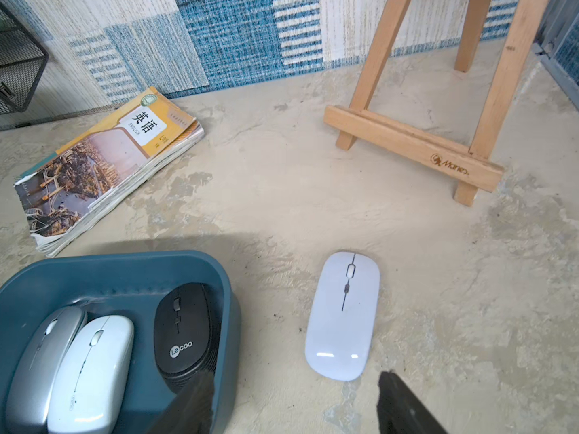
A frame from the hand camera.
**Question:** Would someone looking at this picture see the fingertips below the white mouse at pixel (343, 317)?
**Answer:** yes

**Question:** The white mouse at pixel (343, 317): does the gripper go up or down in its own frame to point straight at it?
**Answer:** down

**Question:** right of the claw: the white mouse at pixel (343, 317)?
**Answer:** yes

